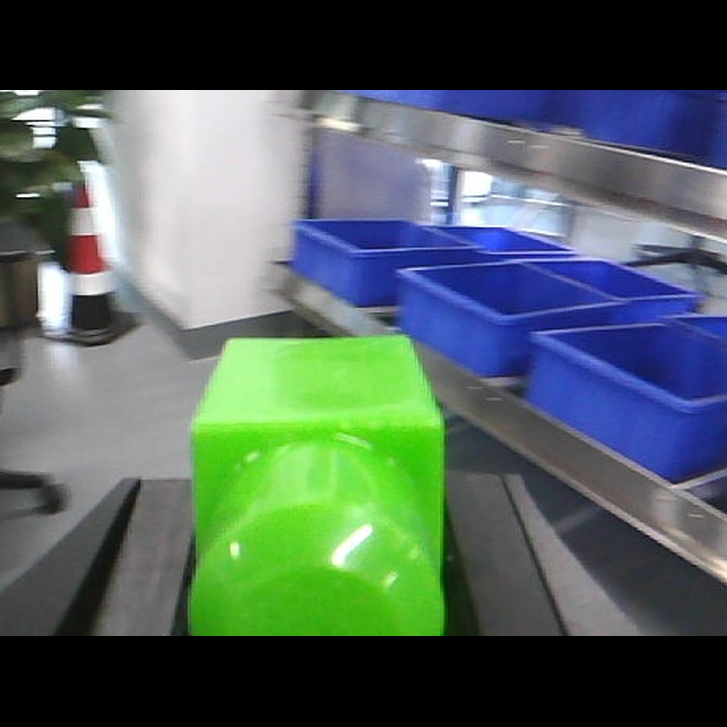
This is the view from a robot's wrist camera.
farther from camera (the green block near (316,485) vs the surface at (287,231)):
the surface at (287,231)
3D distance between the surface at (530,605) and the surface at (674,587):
2.03 m
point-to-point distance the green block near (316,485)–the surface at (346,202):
2.56 m
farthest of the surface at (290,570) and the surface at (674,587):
the surface at (674,587)
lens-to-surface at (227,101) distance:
2.25 m
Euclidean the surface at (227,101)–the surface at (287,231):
0.48 m
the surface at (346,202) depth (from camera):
2.58 m
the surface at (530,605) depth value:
0.09 m
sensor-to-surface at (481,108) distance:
1.71 m
